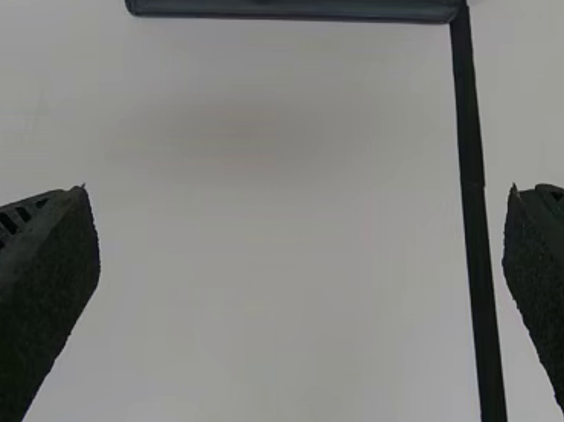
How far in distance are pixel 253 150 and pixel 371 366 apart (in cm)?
18.9

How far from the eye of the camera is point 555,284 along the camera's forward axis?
88 millimetres

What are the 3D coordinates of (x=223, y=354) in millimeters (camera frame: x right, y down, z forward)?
(-39, 99, 430)

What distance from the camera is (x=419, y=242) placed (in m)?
0.448

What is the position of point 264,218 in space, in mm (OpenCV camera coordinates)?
(-12, 5, 463)

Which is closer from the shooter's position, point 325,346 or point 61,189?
point 325,346

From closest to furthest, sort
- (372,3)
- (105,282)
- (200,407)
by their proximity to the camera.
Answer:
(200,407), (105,282), (372,3)

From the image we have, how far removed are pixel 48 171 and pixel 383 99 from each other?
275 mm

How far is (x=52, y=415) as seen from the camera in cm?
42.5

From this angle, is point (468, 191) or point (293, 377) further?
point (468, 191)

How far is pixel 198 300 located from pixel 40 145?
186 mm

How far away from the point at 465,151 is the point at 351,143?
0.093m

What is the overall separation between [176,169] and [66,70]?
0.454 feet

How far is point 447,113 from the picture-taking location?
48.5 centimetres

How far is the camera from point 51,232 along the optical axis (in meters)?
0.100

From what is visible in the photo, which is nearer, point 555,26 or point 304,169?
point 304,169

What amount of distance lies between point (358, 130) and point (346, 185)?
50 mm

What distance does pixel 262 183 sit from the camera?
18.64 inches

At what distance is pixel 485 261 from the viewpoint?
0.439 metres

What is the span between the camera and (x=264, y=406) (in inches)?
16.40

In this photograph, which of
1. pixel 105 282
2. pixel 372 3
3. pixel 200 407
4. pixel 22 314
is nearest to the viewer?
pixel 22 314

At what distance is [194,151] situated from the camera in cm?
48.7

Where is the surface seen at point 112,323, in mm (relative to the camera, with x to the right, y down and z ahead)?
(-119, 79, 444)
